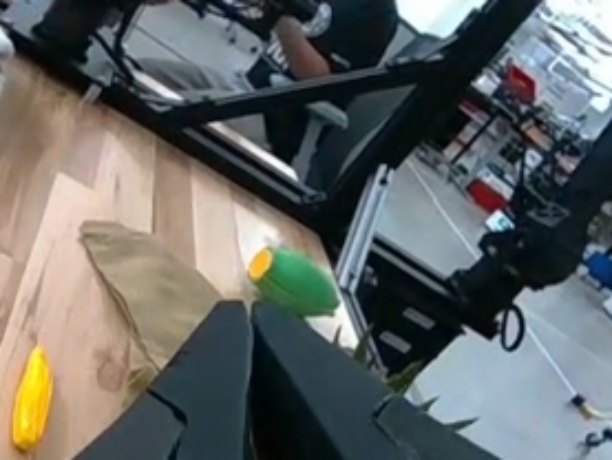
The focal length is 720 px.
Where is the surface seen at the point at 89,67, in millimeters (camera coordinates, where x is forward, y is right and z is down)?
(717, -226, -169)

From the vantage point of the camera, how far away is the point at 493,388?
3304 mm

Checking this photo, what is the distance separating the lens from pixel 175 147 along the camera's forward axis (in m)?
0.766

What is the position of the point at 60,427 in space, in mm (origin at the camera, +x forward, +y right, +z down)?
(346, -123, 99)

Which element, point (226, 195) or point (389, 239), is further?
point (389, 239)

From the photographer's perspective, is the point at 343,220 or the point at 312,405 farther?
the point at 343,220

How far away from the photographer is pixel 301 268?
61.3 centimetres

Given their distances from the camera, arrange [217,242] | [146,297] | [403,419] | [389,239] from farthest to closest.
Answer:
[389,239]
[217,242]
[146,297]
[403,419]

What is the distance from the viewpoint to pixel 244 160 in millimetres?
826

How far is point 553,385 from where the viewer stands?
12.510 ft

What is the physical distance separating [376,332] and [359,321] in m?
0.220

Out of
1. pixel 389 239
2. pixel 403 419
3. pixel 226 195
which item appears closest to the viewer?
pixel 403 419

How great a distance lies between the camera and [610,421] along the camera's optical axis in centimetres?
384.5

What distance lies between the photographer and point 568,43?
4.408 m

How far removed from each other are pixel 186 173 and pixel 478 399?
2.641 metres

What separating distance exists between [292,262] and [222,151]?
24.2 centimetres

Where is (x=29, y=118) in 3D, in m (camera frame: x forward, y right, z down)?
(0.586, -0.238, -0.096)

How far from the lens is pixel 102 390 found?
387 mm

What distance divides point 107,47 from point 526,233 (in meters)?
0.537

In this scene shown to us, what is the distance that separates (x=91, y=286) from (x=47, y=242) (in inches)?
1.74

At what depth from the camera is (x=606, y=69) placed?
4.295 m

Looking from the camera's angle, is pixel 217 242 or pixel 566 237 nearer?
pixel 217 242

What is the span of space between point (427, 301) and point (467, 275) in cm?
7.1
